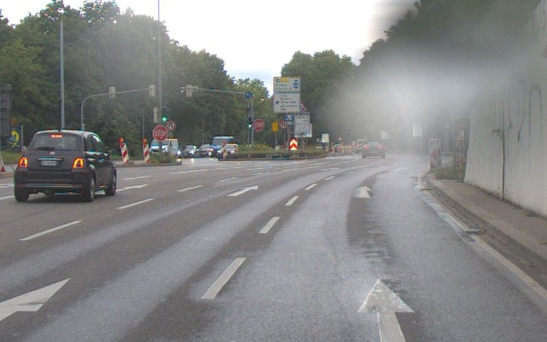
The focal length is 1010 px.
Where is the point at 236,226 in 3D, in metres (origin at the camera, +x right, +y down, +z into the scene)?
(-0.59, 0.85, 16.50)

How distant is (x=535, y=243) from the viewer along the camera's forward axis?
12452mm

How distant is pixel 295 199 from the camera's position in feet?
75.1

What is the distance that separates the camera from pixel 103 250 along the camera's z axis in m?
13.2

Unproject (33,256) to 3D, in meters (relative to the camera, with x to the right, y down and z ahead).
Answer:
(-2.90, 0.98, 12.59)

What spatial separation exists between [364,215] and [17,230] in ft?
20.6

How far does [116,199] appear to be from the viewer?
2296cm

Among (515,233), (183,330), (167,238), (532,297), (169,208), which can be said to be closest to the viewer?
(183,330)

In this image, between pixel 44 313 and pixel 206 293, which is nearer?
pixel 44 313

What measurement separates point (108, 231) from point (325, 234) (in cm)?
325

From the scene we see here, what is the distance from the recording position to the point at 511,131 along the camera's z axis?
65.0 ft

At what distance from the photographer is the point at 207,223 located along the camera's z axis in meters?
17.2

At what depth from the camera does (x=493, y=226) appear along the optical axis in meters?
15.6

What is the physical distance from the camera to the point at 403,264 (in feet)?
38.6

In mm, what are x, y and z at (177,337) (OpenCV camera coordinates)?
(-713, 1185, 7713)

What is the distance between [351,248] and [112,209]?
7.53 metres

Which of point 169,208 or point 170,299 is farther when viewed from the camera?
point 169,208

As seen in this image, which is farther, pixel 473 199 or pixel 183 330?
pixel 473 199

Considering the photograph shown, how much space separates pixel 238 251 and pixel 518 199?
7874 mm

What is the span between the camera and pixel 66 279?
10.6m

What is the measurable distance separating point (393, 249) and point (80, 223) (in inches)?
236

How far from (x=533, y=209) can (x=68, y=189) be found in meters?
9.40

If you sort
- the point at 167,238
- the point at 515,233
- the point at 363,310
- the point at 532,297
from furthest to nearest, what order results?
the point at 167,238
the point at 515,233
the point at 532,297
the point at 363,310
